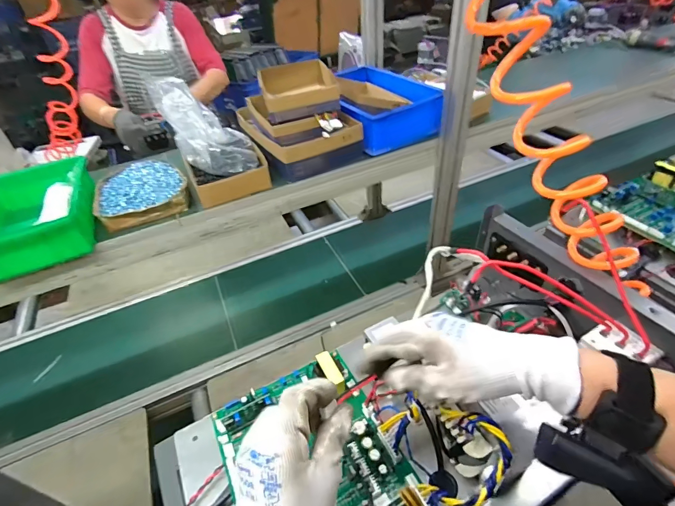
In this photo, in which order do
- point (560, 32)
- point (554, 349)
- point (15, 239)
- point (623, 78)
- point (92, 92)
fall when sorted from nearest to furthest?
point (554, 349)
point (15, 239)
point (92, 92)
point (623, 78)
point (560, 32)

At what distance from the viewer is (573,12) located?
1.754 m

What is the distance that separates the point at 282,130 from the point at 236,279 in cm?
57.0

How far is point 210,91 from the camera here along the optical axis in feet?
3.921

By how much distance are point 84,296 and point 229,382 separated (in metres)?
0.588

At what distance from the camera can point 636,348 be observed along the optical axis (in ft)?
1.238

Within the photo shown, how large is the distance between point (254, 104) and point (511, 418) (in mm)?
696

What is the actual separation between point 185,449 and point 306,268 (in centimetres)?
71.7

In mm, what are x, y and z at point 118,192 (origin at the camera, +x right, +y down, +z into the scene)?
(-398, -111, 653)

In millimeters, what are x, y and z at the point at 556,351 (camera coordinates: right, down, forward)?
(168, 75, 275)

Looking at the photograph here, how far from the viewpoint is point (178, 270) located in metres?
1.193

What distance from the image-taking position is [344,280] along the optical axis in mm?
1061

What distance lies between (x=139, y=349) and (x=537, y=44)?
7.723 feet

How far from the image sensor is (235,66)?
1.824m

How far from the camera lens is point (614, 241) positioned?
2.115 ft

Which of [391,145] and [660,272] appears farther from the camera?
[391,145]

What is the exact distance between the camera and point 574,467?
271mm

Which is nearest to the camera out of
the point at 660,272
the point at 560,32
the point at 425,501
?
the point at 425,501

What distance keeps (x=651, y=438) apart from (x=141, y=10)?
5.416ft

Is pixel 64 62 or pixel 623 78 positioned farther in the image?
pixel 623 78

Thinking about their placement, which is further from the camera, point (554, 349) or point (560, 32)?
point (560, 32)

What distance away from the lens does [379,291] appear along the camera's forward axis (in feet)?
3.290

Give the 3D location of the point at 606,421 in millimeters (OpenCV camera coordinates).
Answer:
(186, 116, 249)
